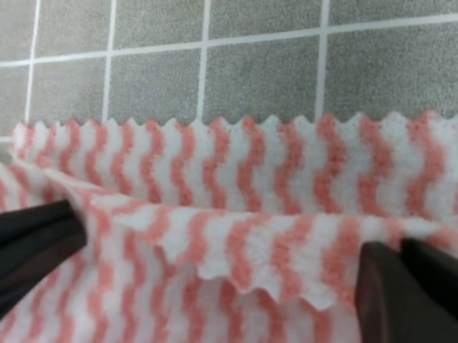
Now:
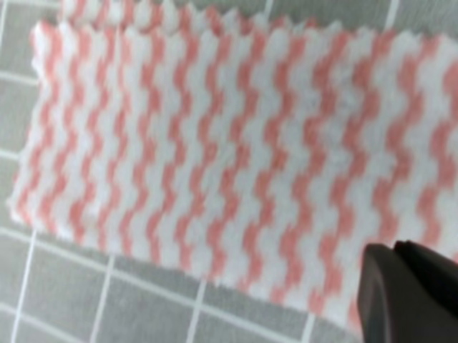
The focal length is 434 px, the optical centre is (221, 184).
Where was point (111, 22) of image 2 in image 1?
[56, 146]
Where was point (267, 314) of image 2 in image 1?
out of view
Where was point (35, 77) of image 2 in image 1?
out of view
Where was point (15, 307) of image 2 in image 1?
out of view
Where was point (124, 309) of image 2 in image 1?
out of view
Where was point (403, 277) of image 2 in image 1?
on the gripper
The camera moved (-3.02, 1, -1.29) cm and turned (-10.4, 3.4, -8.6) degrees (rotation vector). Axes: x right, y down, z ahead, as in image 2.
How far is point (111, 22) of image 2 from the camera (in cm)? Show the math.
In image 1: (56, 146)
Lens distortion: small
Corrected for the turn = (56, 146) rotated by (10.4, -3.4, 8.6) degrees = (33, 34)
Shift in x = 33 − 111 = -78 px
Pixels from centre = 33 − 221 = -188 px
Depth = (focal length × move right − pixels from centre × move ahead) ÷ shift = (434 × (-3.02) − (-188) × (-1.29)) ÷ (-78) = (-1310.68 − 242.52) ÷ (-78) = -1553.2 ÷ (-78) = 19.9 cm
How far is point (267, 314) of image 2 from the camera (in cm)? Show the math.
In image 1: out of view, so can't triangulate
Depth ≈ 17.8 cm
